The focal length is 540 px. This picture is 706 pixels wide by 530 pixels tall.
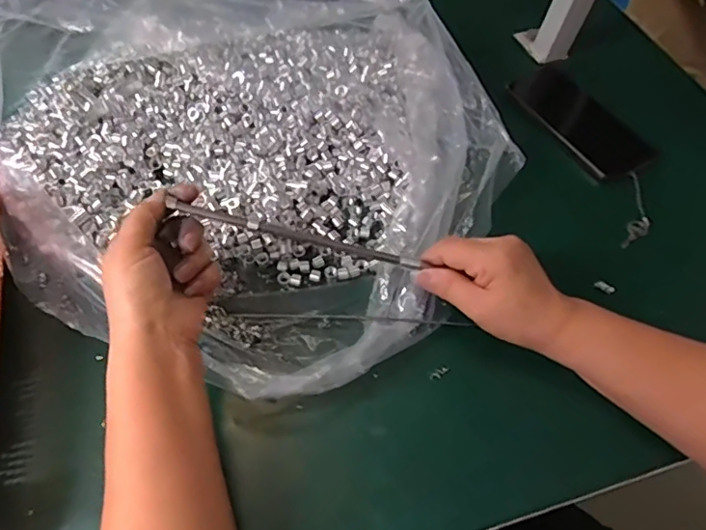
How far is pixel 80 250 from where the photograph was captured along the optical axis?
45.5 cm

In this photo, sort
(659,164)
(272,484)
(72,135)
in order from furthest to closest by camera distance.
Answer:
(659,164) > (72,135) > (272,484)

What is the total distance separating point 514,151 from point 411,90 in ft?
0.406

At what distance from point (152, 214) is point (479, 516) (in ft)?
1.042

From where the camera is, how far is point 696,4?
4.263 ft

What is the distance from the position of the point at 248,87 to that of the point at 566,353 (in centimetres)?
39.2

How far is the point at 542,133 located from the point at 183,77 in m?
0.389

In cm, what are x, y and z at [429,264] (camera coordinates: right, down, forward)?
(6.1, -0.1, 44.9)

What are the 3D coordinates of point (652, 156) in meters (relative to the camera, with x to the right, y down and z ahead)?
(0.306, -0.112, 0.584)

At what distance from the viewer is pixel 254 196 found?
495 mm

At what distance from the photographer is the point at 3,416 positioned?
15.18 inches

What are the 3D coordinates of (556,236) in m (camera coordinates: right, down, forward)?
(0.242, -0.036, 0.676)

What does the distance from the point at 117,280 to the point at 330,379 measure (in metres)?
0.178

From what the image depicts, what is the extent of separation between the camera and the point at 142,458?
31.2cm

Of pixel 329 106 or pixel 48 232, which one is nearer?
pixel 48 232

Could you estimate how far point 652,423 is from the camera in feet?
1.381

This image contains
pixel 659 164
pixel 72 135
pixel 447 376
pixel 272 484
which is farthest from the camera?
pixel 659 164

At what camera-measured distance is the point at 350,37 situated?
0.603 meters

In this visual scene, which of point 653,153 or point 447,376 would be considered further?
point 653,153

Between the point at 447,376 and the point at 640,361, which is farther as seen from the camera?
the point at 447,376

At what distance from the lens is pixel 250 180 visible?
505mm

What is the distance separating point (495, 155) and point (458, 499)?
30.6 cm

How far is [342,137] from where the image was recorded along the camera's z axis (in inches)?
21.57
